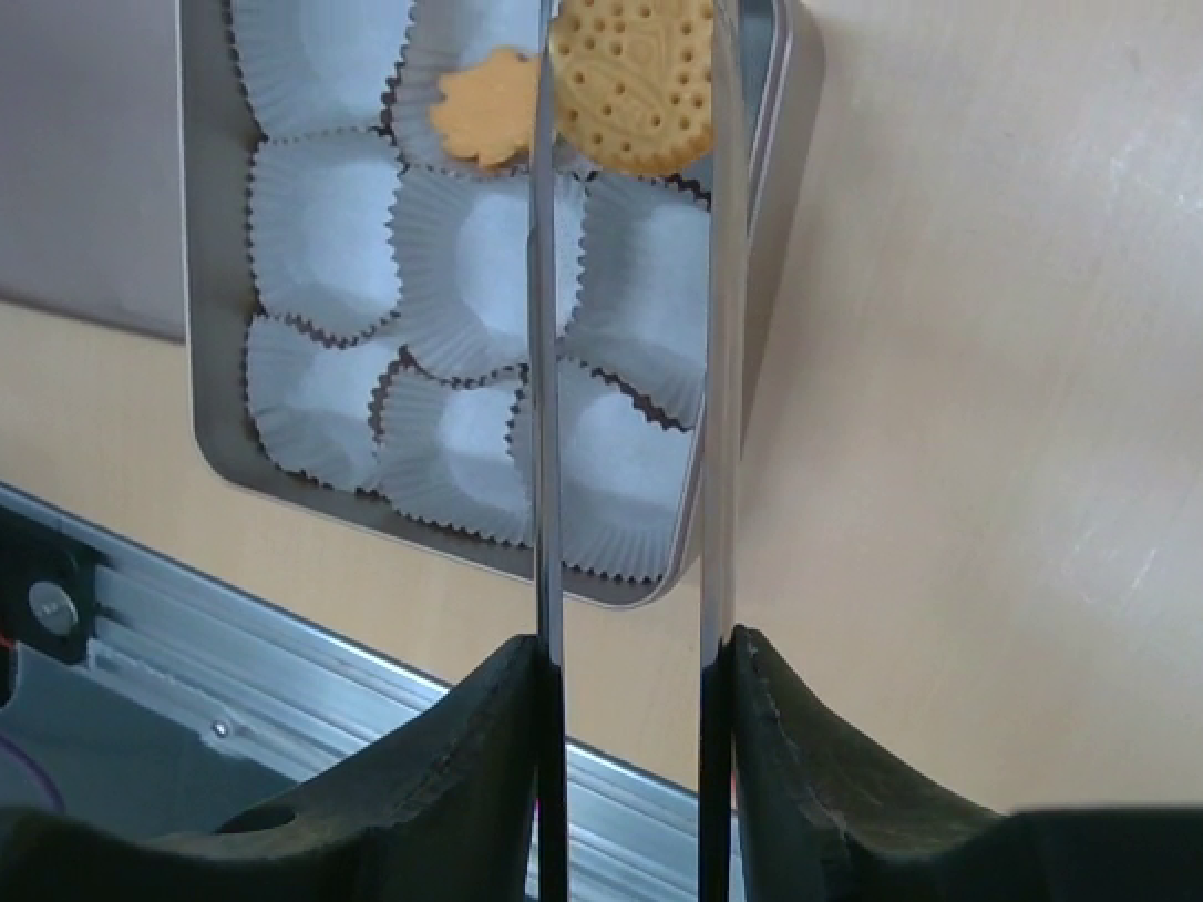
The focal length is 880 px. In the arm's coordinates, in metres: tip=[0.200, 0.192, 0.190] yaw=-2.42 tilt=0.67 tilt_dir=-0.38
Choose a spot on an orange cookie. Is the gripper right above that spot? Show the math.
Orange cookie: at (632, 72)
Spot straight below the gripper: (817, 464)
Gap right in the image ≈ -0.005 m
Gap up in the image ≈ 0.092 m
Image right, in the arm's axes = (cos(yaw), sin(yaw)) = (cos(-2.42), sin(-2.42)) = (-0.751, -0.661)
Image up, in the arm's axes = (-sin(yaw), cos(yaw)) = (0.661, -0.751)
Move = gap right × image right + gap up × image up = -0.005 × (-0.751, -0.661) + 0.092 × (0.661, -0.751) = (0.065, -0.066) m
New position = tip + move = (0.200, 0.192) + (0.065, -0.066) = (0.265, 0.126) m
Length of the move = √(0.065² + (-0.066)²) = 0.093 m
Lined up (within 0.02 m)? 0.093 ≥ 0.02, so no
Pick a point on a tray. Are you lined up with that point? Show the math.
Tray: at (218, 131)
Spot straight below the gripper: (817, 464)
Gap right in the image ≈ -0.182 m
Gap up in the image ≈ 0.108 m
Image right, in the arm's axes = (cos(yaw), sin(yaw)) = (cos(-2.42), sin(-2.42)) = (-0.751, -0.661)
Image up, in the arm's axes = (-sin(yaw), cos(yaw)) = (0.661, -0.751)
Move = gap right × image right + gap up × image up = -0.182 × (-0.751, -0.661) + 0.108 × (0.661, -0.751) = (0.208, 0.039) m
New position = tip + move = (0.200, 0.192) + (0.208, 0.039) = (0.408, 0.231) m
Length of the move = √(0.208² + 0.039²) = 0.212 m
Lined up (within 0.02 m)? 0.212 ≥ 0.02, so no
